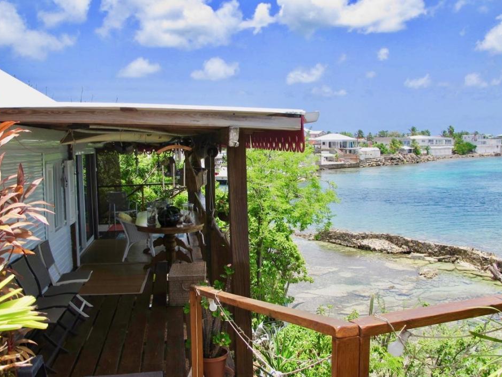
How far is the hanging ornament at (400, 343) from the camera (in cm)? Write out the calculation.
Endpoints: (405, 329), (393, 356)
Real size ≈ 11.6 cm
Size in the image = √((405 − 393)² + (356 − 329)²) = 30 px
Focal length ≈ 470 px
Depth = focal length × real size ÷ size in the image = 470 × 11.6 ÷ 30 = 181.7 cm
